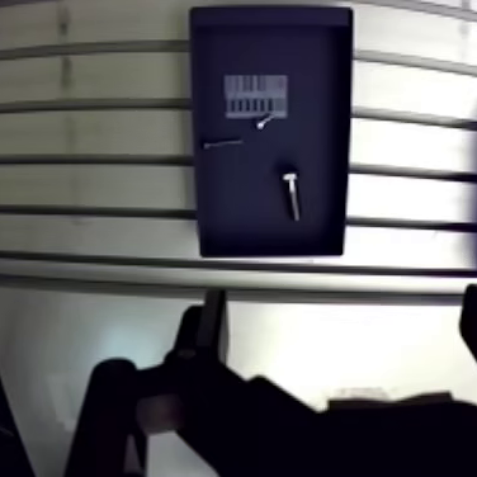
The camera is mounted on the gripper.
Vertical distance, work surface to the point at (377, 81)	0 mm
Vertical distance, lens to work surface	412 mm
